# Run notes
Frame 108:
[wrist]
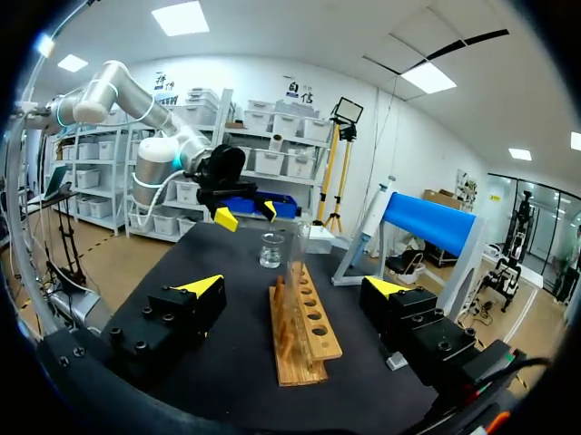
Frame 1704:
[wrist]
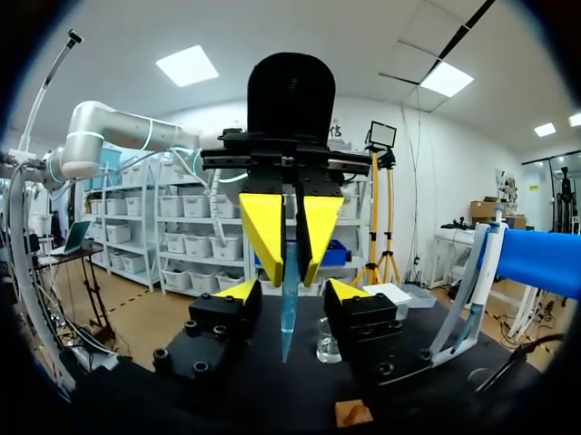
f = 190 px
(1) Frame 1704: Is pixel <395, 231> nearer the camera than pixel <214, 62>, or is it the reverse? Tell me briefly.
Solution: Between pixel <395, 231> and pixel <214, 62>, the one closer to the camera is pixel <214, 62>.
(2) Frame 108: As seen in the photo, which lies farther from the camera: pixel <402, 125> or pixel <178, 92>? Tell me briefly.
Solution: Measured from the camera, the farther of pixel <402, 125> and pixel <178, 92> is pixel <402, 125>.
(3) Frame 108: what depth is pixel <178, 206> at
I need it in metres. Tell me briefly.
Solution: The range from the camera to pixel <178, 206> is 1.80 m.
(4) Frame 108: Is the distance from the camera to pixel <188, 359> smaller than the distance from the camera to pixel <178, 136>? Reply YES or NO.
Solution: YES
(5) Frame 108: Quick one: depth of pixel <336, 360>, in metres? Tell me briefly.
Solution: Measured from the camera, pixel <336, 360> is 0.24 m away.
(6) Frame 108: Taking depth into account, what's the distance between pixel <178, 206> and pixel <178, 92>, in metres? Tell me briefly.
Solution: The distance of pixel <178, 206> from pixel <178, 92> is about 1.62 m.
